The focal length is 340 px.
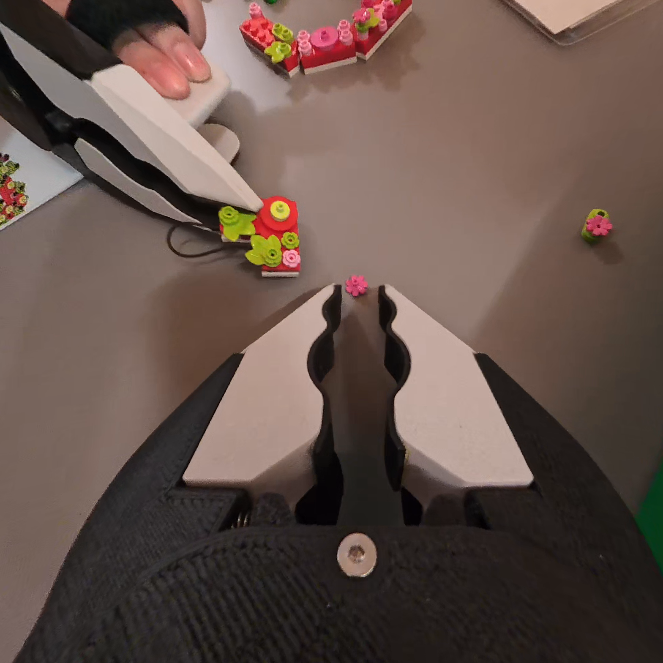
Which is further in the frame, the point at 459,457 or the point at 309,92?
the point at 309,92

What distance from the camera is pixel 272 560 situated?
0.052 metres

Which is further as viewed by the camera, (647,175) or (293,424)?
(647,175)

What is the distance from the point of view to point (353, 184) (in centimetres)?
17.4

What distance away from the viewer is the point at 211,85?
0.477ft

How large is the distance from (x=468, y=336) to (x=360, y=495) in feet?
0.256

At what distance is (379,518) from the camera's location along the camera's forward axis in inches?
5.15

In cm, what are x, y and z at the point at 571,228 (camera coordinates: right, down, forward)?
(11.0, -4.7, 14.4)

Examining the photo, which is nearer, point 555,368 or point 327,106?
point 555,368

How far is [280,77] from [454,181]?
5.07 inches

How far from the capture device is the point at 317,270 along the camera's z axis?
165mm

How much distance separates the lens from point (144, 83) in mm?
124

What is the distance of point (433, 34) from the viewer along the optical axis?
191 mm

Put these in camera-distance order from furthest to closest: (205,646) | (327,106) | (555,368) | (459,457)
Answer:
(327,106)
(555,368)
(459,457)
(205,646)

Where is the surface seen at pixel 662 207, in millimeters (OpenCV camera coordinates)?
(149, -56, 138)

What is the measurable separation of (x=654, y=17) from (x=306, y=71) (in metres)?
0.195

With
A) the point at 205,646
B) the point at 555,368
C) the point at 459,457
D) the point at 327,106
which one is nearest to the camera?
the point at 205,646

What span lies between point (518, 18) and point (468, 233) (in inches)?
5.77

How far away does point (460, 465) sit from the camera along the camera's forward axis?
0.065 m

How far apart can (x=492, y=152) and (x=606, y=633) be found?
0.183 meters

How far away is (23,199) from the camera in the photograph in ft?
0.702

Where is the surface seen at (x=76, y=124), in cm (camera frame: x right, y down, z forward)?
(-11.7, -9.6, 16.6)

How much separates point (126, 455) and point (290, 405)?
115 mm
